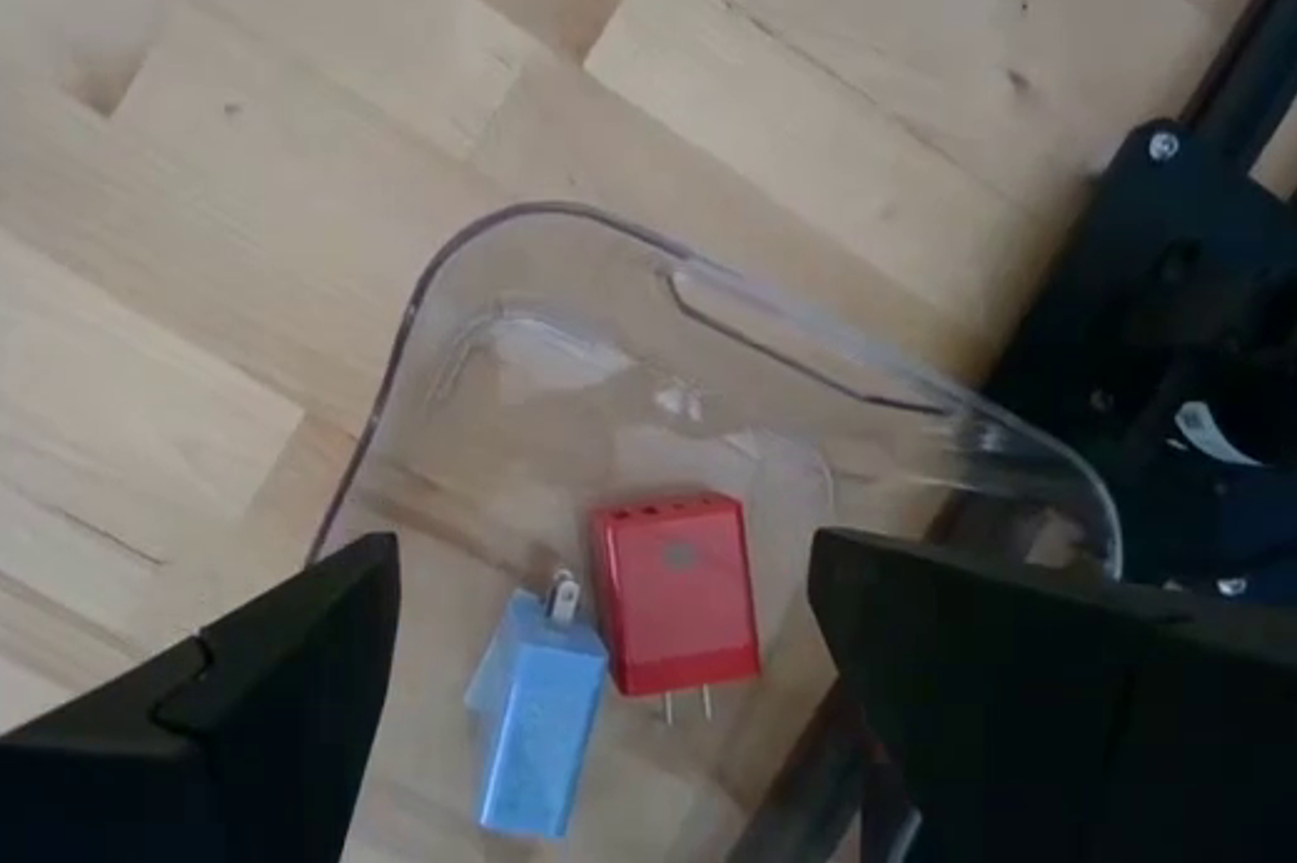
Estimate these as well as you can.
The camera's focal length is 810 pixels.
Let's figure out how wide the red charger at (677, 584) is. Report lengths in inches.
It's about 1.9 inches across.

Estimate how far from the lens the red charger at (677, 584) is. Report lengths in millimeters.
The camera is 255 millimeters from the red charger at (677, 584).

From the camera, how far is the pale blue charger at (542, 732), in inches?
Roughly 9.0 inches.

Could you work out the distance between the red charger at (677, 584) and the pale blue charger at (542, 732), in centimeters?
Close to 6.2 centimeters.

